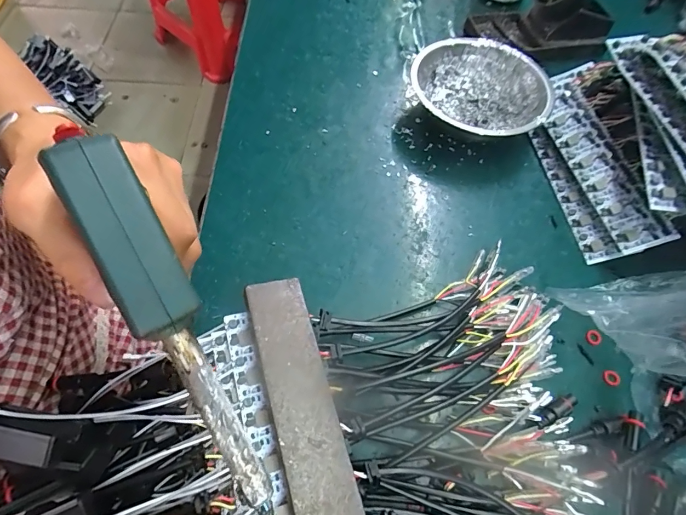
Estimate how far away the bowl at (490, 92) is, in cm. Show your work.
Endpoints: (412, 63), (552, 110)
True size ≈ 14.0 cm
Size in pixels = sqrt((552 - 412)^2 + (110 - 63)^2) = 148 px
Focal length ≈ 390 px
Depth = focal length * true size / size in pixels = 390 * 14.0 / 148 = 36.9 cm
